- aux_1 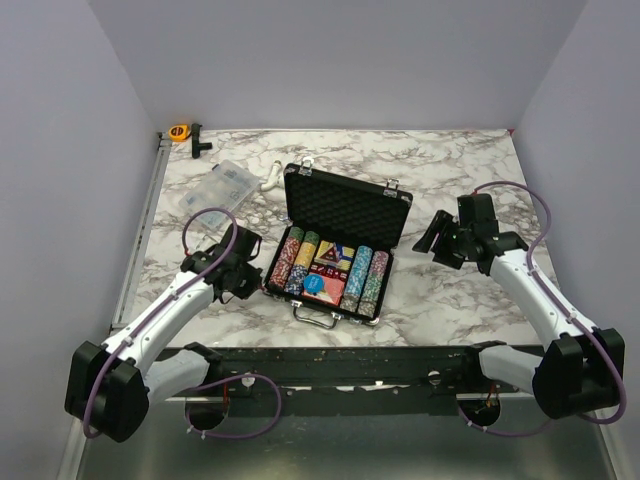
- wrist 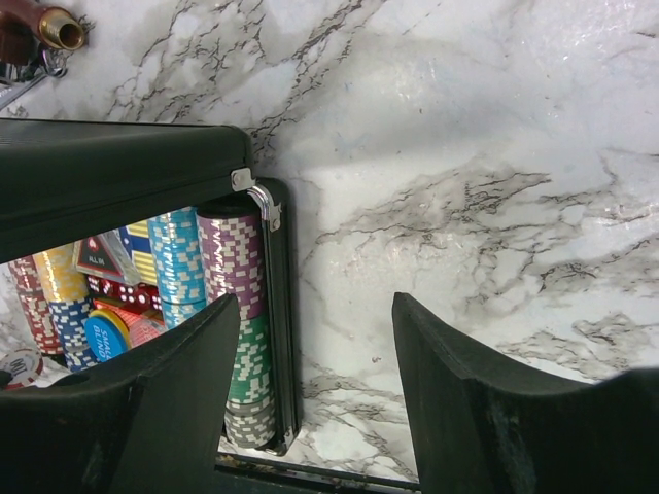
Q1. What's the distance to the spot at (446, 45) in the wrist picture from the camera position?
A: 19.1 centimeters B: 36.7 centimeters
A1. A

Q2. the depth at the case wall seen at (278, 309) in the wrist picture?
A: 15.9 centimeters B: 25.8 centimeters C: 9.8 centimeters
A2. B

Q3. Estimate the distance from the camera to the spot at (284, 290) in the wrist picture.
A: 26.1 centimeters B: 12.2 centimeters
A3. A

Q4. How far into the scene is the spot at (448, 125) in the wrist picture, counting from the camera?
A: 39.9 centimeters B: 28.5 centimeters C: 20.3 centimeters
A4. C

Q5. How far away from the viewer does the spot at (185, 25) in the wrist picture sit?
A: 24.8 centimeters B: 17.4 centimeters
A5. A

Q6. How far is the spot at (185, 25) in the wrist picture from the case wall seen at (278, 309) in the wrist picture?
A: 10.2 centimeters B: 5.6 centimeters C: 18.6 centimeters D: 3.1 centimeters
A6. C

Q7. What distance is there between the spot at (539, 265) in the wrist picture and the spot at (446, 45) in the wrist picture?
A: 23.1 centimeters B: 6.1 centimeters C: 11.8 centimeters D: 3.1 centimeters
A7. C

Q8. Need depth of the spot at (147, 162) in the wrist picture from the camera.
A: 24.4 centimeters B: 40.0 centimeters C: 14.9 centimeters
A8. C

